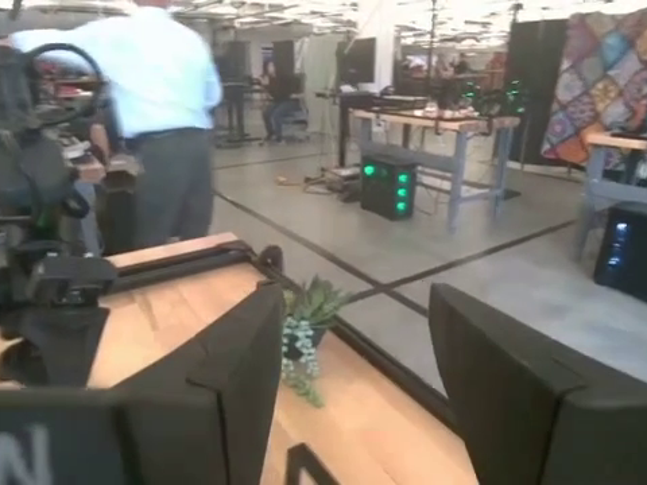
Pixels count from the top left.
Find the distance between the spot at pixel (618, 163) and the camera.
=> Approx. 2752mm.
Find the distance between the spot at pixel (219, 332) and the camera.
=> Approx. 79mm.
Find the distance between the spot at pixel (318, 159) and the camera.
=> Approx. 5142mm.
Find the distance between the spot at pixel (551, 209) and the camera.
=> Approx. 4069mm.
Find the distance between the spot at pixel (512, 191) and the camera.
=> Approx. 4599mm.
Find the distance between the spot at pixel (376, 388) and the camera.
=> Approx. 569mm.
